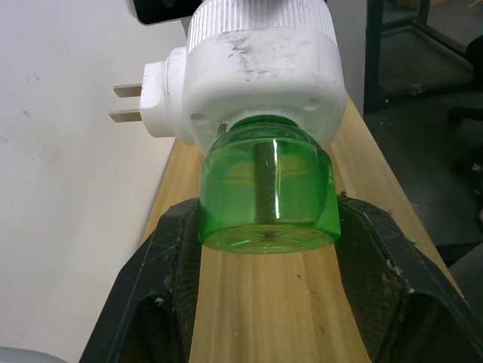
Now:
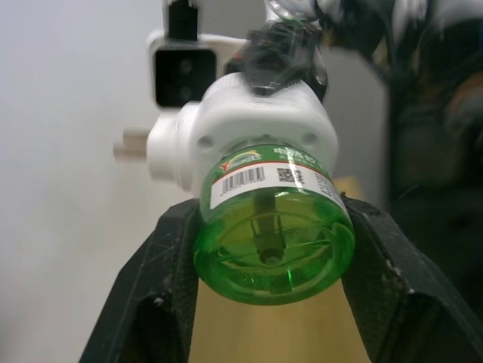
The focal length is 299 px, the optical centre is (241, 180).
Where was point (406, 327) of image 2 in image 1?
on the gripper
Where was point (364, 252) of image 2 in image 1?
on the gripper
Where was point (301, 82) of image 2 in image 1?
moved
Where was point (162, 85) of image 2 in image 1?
moved
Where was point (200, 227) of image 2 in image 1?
on the gripper
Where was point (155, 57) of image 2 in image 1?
out of view
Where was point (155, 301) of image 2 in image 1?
on the gripper
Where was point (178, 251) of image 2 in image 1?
on the gripper
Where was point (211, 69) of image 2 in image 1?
out of view
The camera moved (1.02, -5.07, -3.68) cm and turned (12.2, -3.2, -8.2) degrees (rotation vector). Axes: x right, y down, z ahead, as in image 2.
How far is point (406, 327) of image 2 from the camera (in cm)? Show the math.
Same point in image 1: it moves with the camera, so can't triangulate
Depth by eye: about 6.0 cm
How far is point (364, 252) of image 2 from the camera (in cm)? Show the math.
Same point in image 1: it moves with the camera, so can't triangulate
Depth by eye: about 7.1 cm
